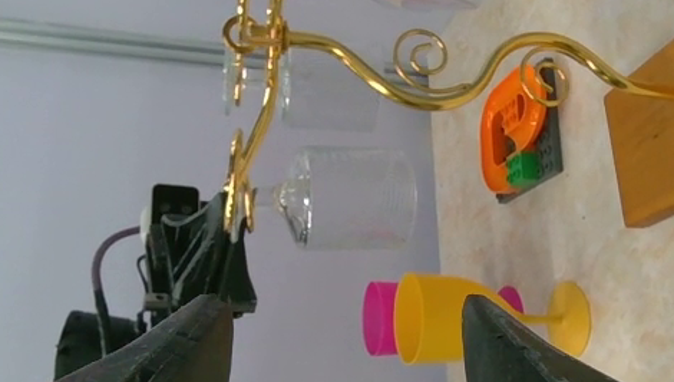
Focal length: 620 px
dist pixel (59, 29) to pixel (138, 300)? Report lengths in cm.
around 43.4 cm
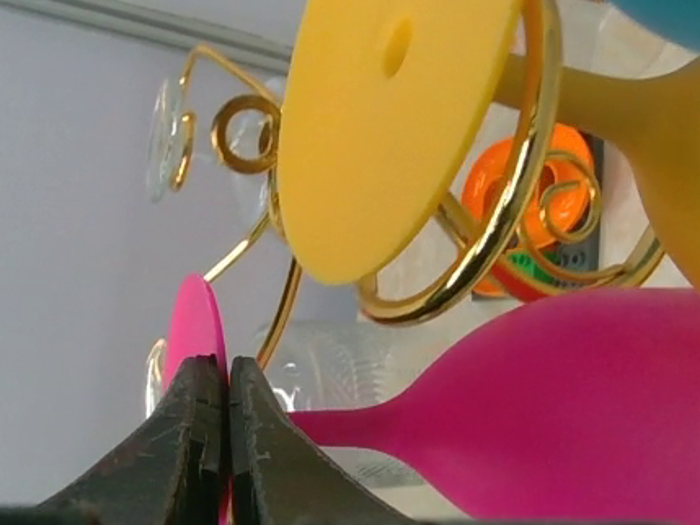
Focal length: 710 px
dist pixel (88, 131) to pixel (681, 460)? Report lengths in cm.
around 72.3 cm
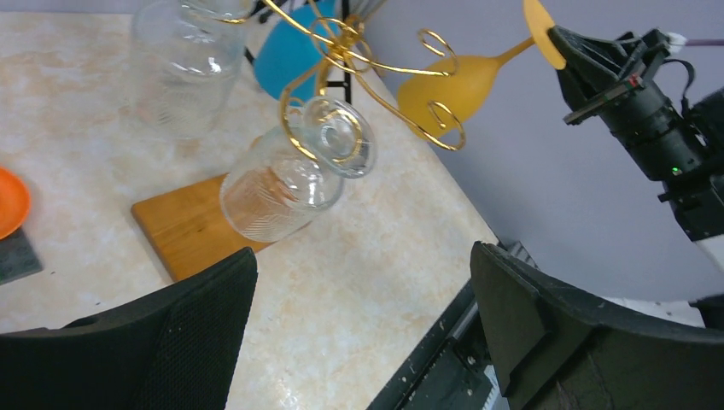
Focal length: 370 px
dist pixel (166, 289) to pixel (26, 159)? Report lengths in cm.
around 46.5 cm
